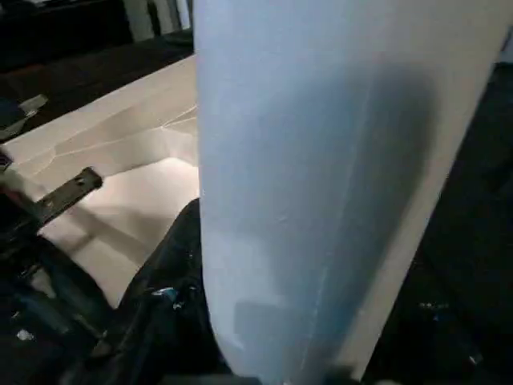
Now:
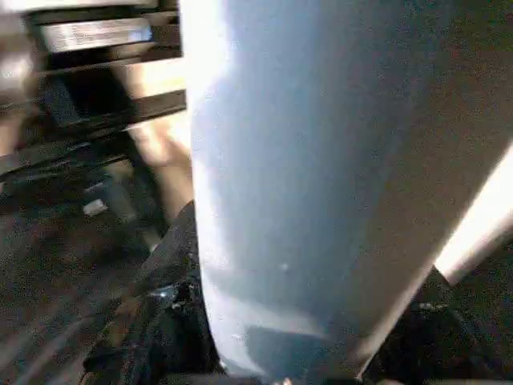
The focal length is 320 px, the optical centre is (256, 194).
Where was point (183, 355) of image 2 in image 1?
on the gripper
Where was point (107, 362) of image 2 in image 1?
on the gripper
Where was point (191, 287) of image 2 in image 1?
on the gripper
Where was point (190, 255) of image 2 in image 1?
on the gripper
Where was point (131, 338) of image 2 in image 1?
on the gripper
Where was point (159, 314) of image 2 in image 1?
on the gripper
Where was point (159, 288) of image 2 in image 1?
on the gripper
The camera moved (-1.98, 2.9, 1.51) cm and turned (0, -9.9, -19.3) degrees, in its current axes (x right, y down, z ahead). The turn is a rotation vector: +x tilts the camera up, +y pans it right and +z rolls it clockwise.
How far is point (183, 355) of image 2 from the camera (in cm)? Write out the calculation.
Match in image 1: it moves with the camera, so can't triangulate
Depth ≈ 7.1 cm
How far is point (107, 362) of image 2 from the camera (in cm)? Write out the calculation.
Match in image 1: it moves with the camera, so can't triangulate
Depth ≈ 5.5 cm
